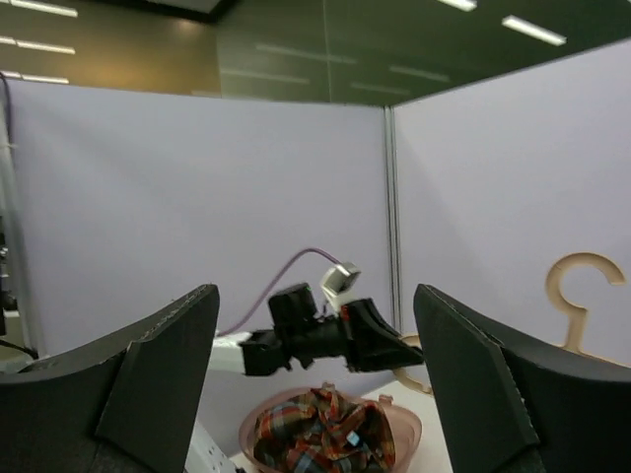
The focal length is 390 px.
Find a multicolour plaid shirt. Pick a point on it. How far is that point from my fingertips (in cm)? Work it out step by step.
Where the fingertips would meet: at (314, 291), depth: about 14.9 cm
Multicolour plaid shirt: at (318, 433), depth: about 89.7 cm
Ahead = object depth - fingertip depth = 89.7 - 14.9 = 74.8 cm
Right of the fingertips: about 0.1 cm
Down from the fingertips: about 43.0 cm
Straight-line distance = sqrt(ahead^2 + right^2 + down^2) = sqrt(74.8^2 + 0.1^2 + 43.0^2) = 86.3 cm
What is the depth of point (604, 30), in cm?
220.8
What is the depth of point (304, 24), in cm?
316.4
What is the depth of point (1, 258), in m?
0.739
